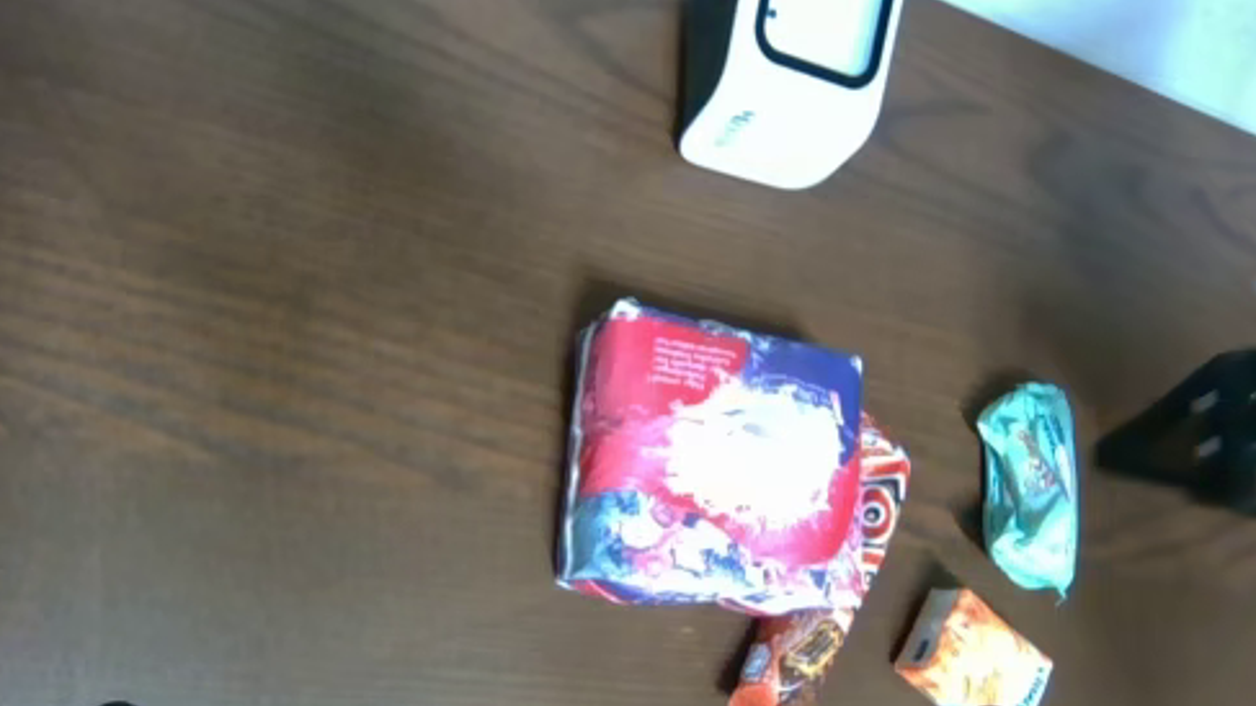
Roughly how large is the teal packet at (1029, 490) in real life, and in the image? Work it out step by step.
Real span ~ 11.5 cm
Endpoints: (1024, 385), (1034, 588)
Span in pixels = sqrt((1034 - 1024)**2 + (588 - 385)**2) = 203 px
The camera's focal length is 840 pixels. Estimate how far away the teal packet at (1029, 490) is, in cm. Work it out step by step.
Depth = focal length * real span / span in pixels = 840 * 11.5 / 203 = 47.6 cm
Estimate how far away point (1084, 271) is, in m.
0.543
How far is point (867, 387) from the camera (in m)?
0.461
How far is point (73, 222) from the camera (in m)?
0.325
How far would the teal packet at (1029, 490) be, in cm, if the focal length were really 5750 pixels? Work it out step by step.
Depth = focal length * real span / span in pixels = 5750 * 11.5 / 203 = 325.7 cm
